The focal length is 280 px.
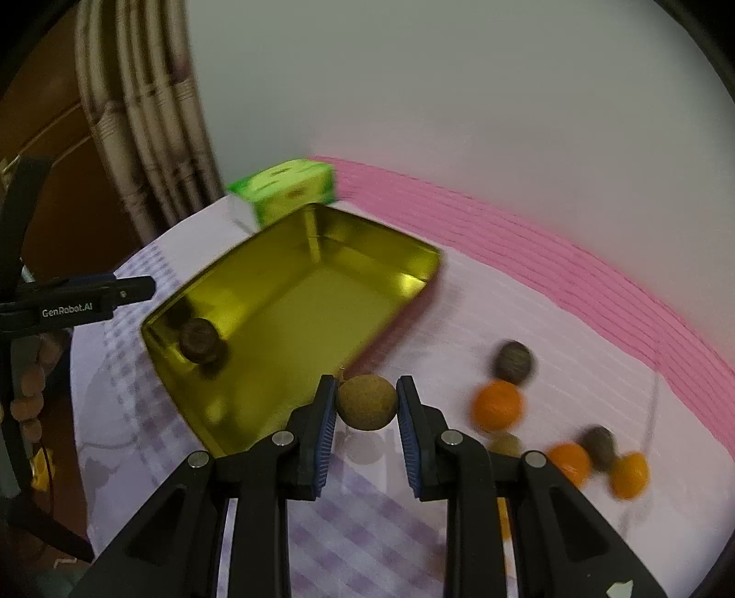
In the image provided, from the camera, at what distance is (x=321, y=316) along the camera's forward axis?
258 mm

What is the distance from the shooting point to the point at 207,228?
0.385 m

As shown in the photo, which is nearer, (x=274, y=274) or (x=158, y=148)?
(x=274, y=274)

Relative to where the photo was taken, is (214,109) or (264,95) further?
(214,109)

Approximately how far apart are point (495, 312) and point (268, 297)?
22.5cm

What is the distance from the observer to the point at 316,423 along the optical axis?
0.087m

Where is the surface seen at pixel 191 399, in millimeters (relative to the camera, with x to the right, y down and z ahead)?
(-150, 76, 203)

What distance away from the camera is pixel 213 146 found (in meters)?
0.877

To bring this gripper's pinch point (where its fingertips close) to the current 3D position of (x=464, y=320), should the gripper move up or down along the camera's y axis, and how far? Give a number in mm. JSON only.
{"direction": "up", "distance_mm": 29}

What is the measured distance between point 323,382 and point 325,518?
10.6 cm

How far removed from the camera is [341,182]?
0.448 meters

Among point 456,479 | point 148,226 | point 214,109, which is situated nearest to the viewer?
point 456,479

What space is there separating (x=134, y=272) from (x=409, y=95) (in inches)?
20.22

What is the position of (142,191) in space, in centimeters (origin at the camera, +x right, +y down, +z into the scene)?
(-86.9, -47.0, 77.0)

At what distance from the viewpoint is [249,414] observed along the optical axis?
197mm

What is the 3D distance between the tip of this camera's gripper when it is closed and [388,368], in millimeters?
94

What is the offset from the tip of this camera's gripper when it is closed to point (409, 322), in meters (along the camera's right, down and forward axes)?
(0.034, -0.028, 0.096)

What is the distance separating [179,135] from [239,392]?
110.9cm

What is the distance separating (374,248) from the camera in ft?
0.968

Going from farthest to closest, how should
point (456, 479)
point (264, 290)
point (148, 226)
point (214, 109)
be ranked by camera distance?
point (148, 226) > point (214, 109) > point (264, 290) > point (456, 479)

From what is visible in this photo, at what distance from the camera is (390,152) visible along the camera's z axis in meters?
0.446

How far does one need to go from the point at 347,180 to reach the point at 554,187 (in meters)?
0.336

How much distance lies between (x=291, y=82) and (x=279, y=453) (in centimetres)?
68.9

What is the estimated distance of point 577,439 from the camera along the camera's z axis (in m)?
0.163

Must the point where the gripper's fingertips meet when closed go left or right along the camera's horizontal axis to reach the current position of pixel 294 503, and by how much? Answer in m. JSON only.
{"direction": "left", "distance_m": 0.048}

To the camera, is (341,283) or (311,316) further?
(341,283)

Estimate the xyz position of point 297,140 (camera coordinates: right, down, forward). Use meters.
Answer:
(-0.162, -0.409, 0.572)
